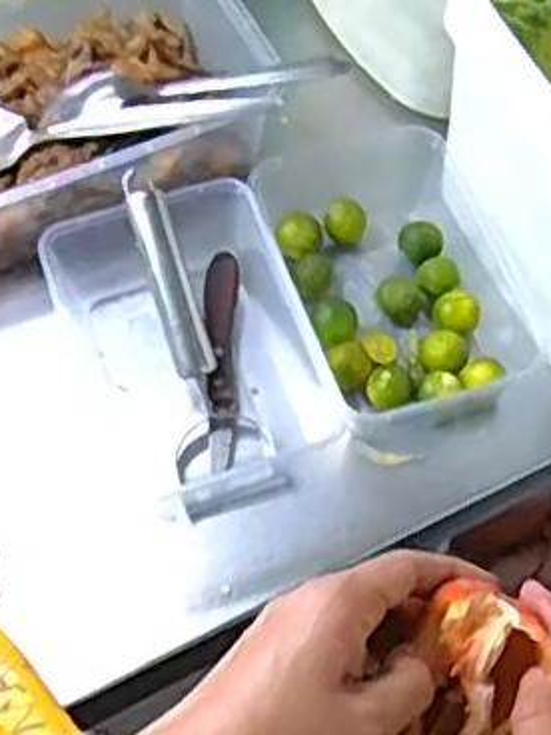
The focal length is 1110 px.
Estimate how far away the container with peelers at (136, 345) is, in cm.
58.5
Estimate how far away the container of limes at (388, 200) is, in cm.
62.4
